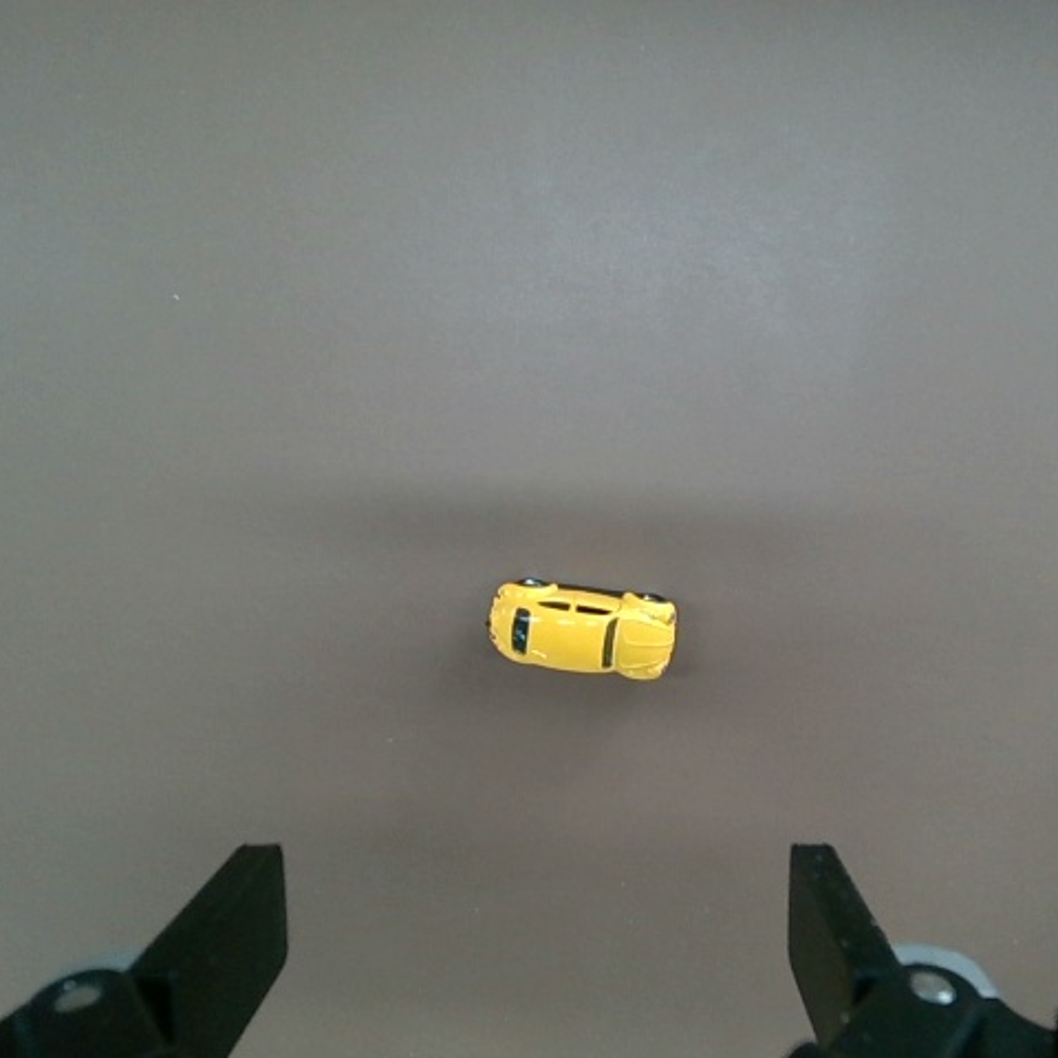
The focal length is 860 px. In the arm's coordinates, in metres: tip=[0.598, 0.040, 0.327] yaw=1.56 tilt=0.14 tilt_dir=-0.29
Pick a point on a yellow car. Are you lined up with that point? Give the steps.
Yellow car: pixel (554, 627)
Going straight down, the gripper lands at: (597, 518)
Gap right in the picture ~ -0.023 m
Gap up in the picture ~ -0.052 m
Picture right, in the arm's axes = (cos(yaw), sin(yaw)) = (cos(1.56), sin(1.56)) = (0.011, 1.000)
Picture up, in the arm's axes = (-sin(yaw), cos(yaw)) = (-1.000, 0.011)
Move = gap right * picture right + gap up * picture up = -0.023 * (0.011, 1.000) + (-0.052) * (-1.000, 0.011) = (0.052, -0.024) m
Goal = tip + move = (0.598, 0.040) + (0.052, -0.024) = (0.650, 0.016) m
Length of the move = sqrt(0.052**2 + (-0.024)**2) = 0.057 m
Lined up (within 0.02 m)? 0.057 >= 0.02, so no
